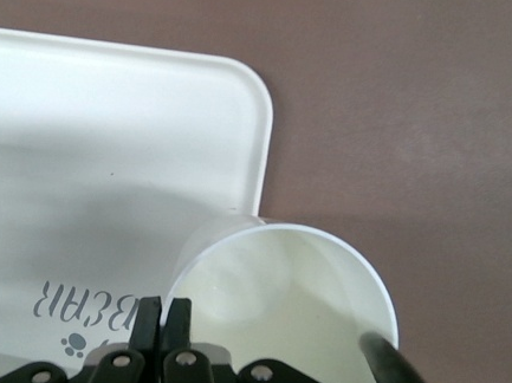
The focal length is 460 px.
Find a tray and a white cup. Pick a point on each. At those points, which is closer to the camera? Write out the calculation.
Tray: at (69, 158), depth ≈ 27.9 cm
White cup: at (284, 292), depth ≈ 22.0 cm
Compare the depths: 22.0 < 27.9
Closer: white cup
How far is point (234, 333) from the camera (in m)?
0.22
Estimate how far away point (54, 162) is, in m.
0.28
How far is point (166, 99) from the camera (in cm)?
27.1
